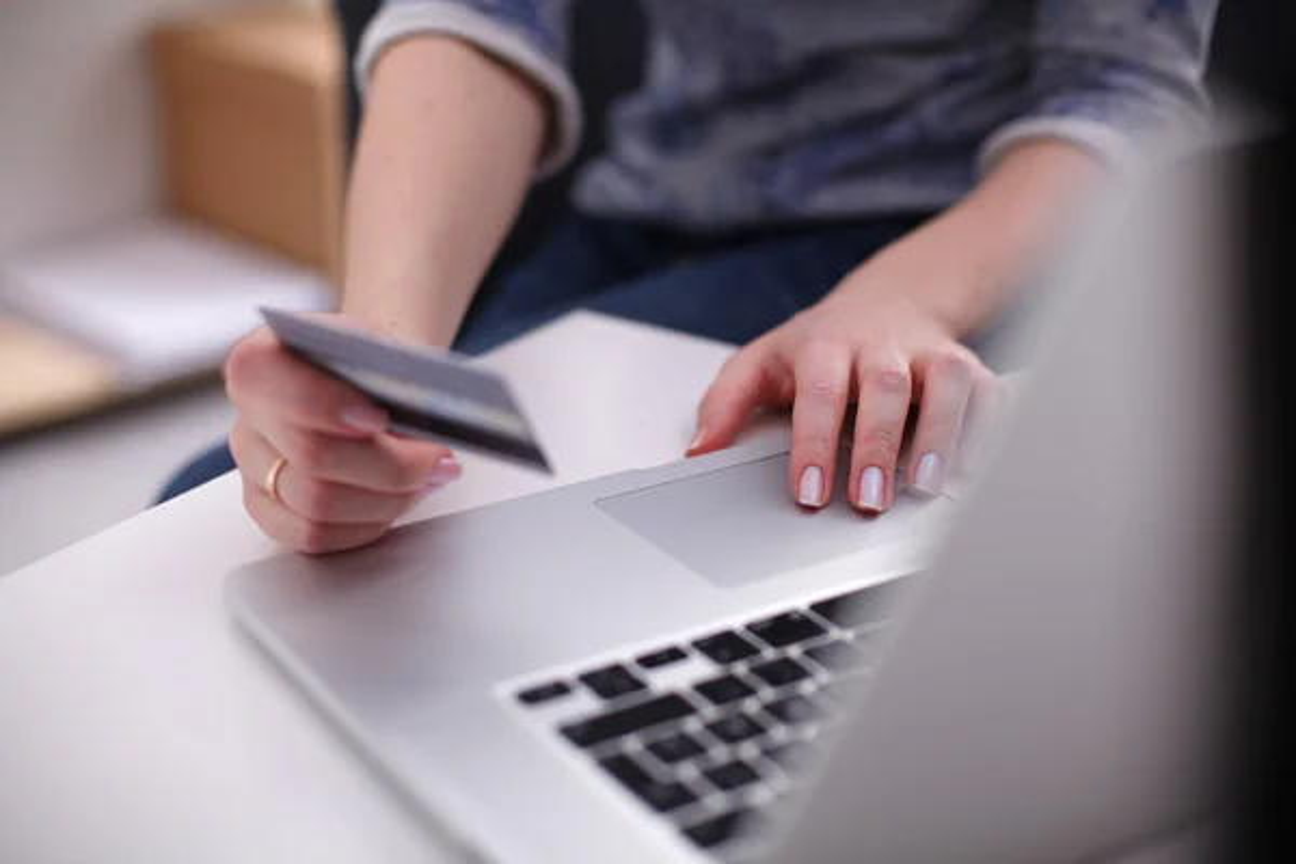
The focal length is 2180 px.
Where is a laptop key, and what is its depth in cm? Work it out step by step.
Position in the image: (627, 720)
Edge pixels: (567, 737), (690, 705)
Span in the image = sqrt((690 - 567)^2 + (737 - 705)^2) = 127 px
Physical span ≈ 3.1 cm
Distance from the camera = focal length * physical span / span in the image = 2180 * 3.1 / 127 = 53.2 cm
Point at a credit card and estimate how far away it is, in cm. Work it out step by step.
Position in the image: (417, 387)
Edge pixels: (262, 312), (551, 467)
Span in the image = sqrt((551 - 262)^2 + (467 - 312)^2) = 328 px
Physical span ≈ 8.1 cm
Distance from the camera = focal length * physical span / span in the image = 2180 * 8.1 / 328 = 53.8 cm
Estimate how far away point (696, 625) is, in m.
0.574
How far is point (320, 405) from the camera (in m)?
0.602
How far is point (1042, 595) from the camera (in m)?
0.441
